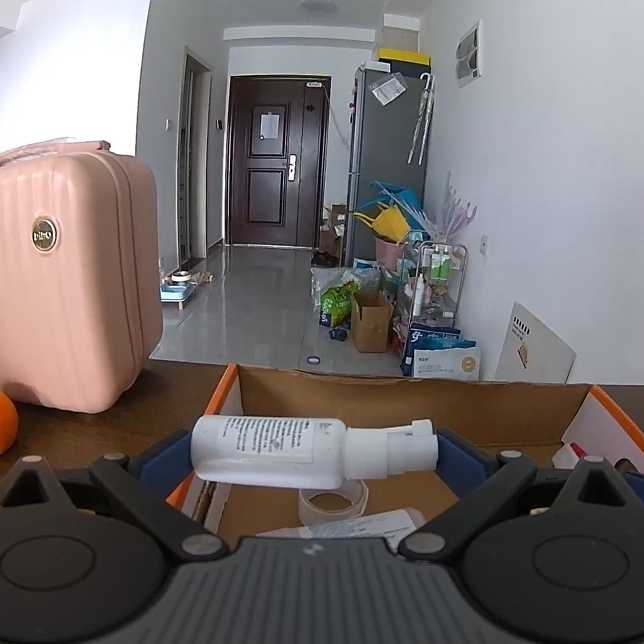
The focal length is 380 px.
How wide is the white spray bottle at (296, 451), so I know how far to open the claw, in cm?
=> 2.7 centimeters
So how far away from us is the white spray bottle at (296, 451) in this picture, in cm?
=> 13.1 centimeters
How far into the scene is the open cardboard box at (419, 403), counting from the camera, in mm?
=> 297 millimeters
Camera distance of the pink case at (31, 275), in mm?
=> 239 millimeters
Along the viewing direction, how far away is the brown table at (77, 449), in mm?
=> 272 millimeters
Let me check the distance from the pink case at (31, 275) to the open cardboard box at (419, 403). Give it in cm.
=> 33.0 centimeters
